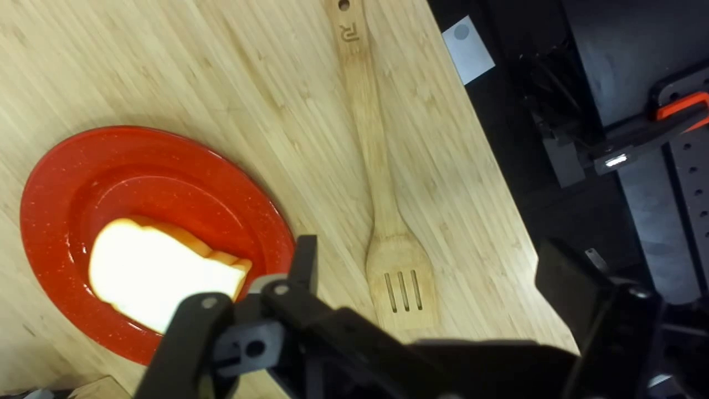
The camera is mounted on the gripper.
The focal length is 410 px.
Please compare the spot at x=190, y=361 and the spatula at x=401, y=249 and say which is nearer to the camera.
spot at x=190, y=361

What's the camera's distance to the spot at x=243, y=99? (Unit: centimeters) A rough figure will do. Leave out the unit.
32

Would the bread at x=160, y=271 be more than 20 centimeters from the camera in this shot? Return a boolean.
True

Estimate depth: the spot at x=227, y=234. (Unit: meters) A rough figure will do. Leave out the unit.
0.37

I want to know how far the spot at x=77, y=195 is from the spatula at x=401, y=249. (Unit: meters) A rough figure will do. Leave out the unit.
0.29

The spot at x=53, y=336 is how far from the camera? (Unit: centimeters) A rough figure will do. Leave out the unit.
45

